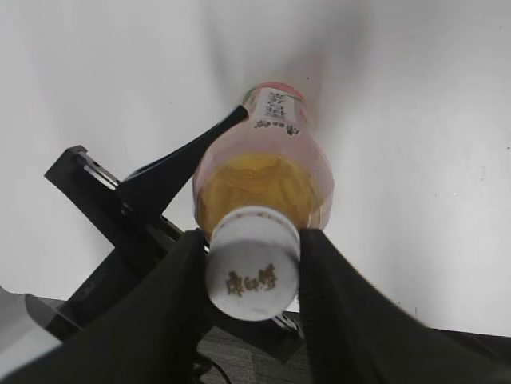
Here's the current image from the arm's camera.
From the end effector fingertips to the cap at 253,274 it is 0.4 in.
